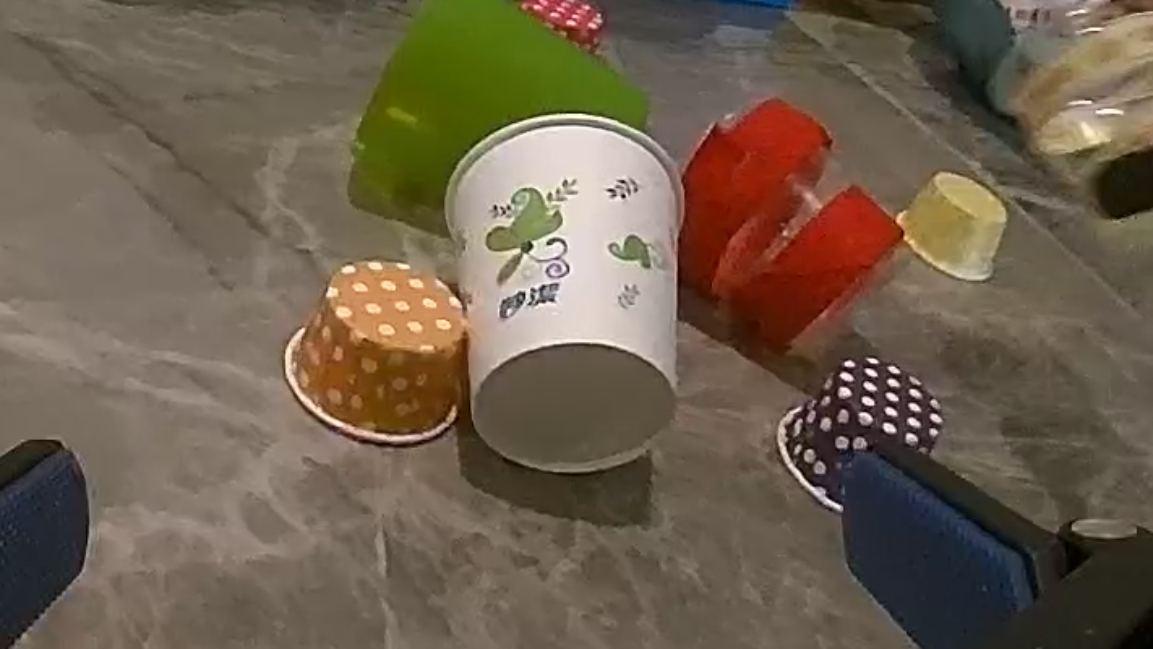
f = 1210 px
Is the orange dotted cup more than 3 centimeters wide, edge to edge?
yes
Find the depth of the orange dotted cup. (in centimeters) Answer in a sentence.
It's 29 centimeters away.
